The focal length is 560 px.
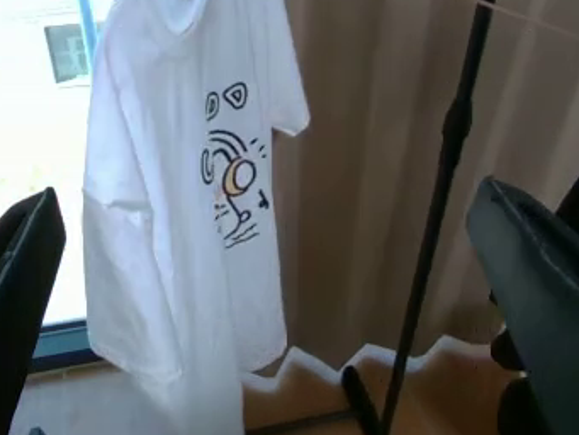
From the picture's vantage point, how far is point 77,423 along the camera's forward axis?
130.4cm

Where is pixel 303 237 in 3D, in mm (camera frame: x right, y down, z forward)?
(26, 42, 1208)

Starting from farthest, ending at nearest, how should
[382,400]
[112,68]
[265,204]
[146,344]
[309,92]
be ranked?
[382,400] → [309,92] → [265,204] → [146,344] → [112,68]

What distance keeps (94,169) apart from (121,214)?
46mm

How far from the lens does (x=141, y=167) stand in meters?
0.471

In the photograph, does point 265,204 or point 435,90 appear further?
point 435,90

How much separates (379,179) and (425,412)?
63.6 centimetres

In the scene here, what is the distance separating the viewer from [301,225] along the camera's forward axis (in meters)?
1.188

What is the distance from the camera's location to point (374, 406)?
1.329 meters

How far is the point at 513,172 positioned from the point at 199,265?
77.5 centimetres

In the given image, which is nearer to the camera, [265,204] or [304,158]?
[265,204]

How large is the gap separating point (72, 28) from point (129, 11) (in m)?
0.619

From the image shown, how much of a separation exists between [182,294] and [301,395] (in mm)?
847

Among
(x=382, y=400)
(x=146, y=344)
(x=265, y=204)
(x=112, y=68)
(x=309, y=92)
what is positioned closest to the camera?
(x=112, y=68)

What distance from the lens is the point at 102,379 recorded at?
140.6cm

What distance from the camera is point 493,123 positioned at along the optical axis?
3.430ft

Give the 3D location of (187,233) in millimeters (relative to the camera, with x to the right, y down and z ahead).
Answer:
(-115, 18, 612)

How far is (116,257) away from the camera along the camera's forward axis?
1.516 ft

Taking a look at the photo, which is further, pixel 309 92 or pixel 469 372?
pixel 469 372

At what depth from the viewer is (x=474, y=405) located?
54.81 inches

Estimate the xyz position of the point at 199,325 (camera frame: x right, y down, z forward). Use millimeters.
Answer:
(-116, 138, 703)

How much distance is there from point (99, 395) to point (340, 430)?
0.609m

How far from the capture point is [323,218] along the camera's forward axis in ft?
3.782
